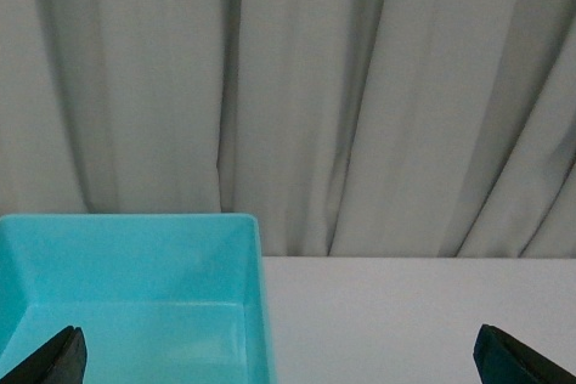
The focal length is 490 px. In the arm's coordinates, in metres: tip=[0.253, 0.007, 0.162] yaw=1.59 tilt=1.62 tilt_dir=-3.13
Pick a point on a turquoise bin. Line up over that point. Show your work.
Turquoise bin: at (261, 294)
Going straight down, the gripper lands: below the image
Offset right in the image ~ 0.019 m
Offset up in the image ~ 0.208 m
Image right, in the arm's axes = (cos(yaw), sin(yaw)) = (cos(1.59), sin(1.59)) = (-0.019, 1.000)
Image up, in the arm's axes = (-sin(yaw), cos(yaw)) = (-1.000, -0.019)
Move = offset right * image right + offset up * image up = 0.019 * (-0.019, 1.000) + 0.208 * (-1.000, -0.019) = (-0.208, 0.015) m
Goal = tip + move = (0.253, 0.007) + (-0.208, 0.015) = (0.045, 0.022) m
Length of the move = sqrt((-0.208)**2 + 0.015**2) = 0.209 m
Lined up before the move (within 0.02 m)? 0.209 >= 0.02, so no
